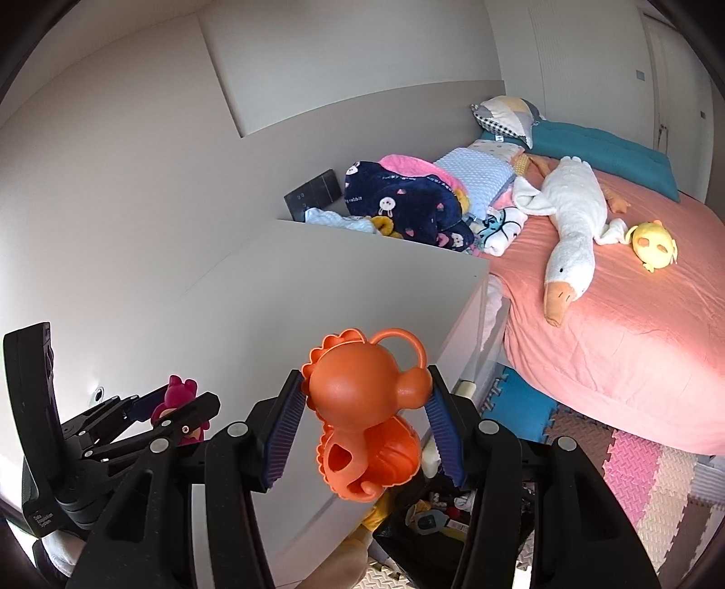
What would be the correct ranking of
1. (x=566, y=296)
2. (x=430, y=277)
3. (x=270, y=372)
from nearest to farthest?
(x=270, y=372) → (x=430, y=277) → (x=566, y=296)

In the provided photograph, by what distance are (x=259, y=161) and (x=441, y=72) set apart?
1072 millimetres

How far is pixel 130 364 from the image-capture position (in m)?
0.372

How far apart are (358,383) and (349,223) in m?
0.502

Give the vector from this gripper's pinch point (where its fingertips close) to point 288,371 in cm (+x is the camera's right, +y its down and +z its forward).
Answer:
(-8.4, 3.5, 16.3)

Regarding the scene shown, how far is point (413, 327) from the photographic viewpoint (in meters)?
0.294

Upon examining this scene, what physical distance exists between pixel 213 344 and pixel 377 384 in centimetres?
34.2

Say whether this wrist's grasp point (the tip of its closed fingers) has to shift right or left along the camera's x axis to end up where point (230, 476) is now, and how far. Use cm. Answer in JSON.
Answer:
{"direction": "left", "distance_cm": 3.4}

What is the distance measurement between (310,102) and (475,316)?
0.630 meters

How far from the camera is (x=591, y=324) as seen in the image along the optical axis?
1.756 feet

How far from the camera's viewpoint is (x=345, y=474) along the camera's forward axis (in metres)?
0.099

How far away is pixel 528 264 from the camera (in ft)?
2.200

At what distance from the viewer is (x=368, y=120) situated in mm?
717

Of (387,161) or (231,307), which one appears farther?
(387,161)

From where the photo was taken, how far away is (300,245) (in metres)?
0.481

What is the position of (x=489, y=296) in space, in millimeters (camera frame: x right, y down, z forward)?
(304, -24, 628)

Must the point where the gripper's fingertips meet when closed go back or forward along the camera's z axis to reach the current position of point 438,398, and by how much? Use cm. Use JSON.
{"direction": "back", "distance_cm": 3.7}

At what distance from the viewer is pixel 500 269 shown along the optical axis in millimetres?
686

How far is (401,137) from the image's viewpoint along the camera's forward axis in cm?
85.8

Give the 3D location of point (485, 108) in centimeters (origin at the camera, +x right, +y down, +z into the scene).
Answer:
(72.4, -117.6, 122.2)

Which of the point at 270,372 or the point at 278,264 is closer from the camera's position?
the point at 270,372

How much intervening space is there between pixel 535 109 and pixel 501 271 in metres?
1.588

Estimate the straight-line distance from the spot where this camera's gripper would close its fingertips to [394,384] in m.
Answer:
0.036

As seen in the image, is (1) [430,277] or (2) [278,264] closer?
(1) [430,277]

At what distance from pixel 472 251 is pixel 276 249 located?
46.4cm

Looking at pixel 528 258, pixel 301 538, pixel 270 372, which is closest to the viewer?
pixel 301 538

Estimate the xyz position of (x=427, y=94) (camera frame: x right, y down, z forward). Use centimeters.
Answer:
(26.2, -88.0, 88.7)
